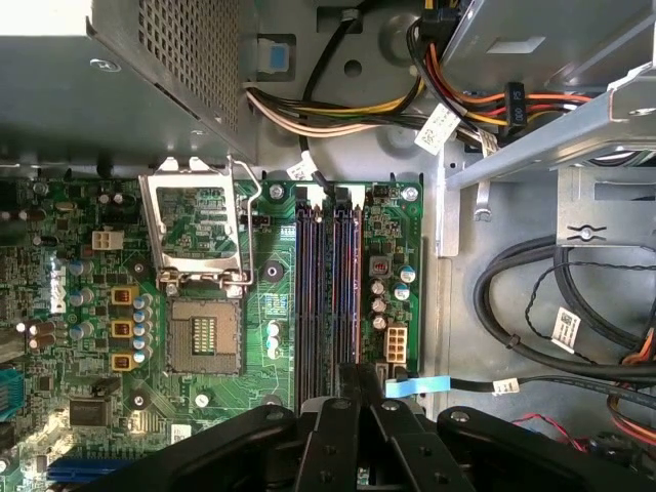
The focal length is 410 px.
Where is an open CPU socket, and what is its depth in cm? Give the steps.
Position in the image: (202, 337)
Edges: (203, 300), (203, 373)
Apparent size = 373 - 300 = 73 px
True size ≈ 4.1 cm
Depth = focal length · true size / apparent size = 410 · 4.1 / 73 = 23.0 cm
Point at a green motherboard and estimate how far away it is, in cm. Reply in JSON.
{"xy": [62, 256], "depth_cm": 22.4}
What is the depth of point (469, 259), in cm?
23.3
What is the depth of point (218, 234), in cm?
22.2
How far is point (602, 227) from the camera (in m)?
0.173
